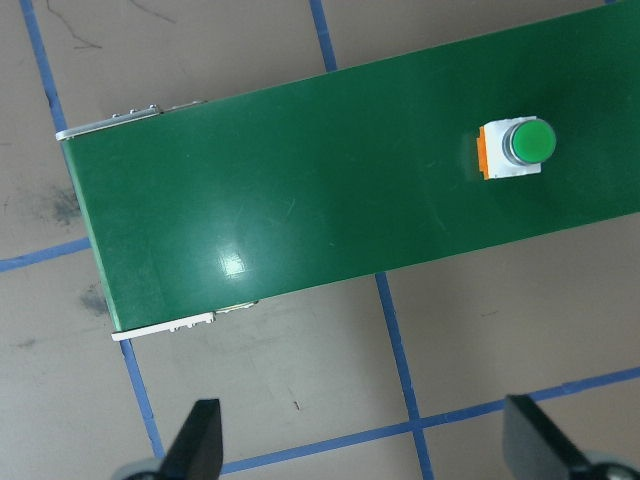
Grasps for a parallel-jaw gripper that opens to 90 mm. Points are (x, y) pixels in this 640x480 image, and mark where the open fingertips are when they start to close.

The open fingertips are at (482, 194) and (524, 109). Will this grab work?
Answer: Yes

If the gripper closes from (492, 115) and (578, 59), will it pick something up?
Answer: No

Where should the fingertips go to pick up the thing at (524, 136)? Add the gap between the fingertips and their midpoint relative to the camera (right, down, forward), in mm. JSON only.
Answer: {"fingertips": [[450, 148], [564, 135]], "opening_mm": 80, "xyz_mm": [127, -67, 324]}

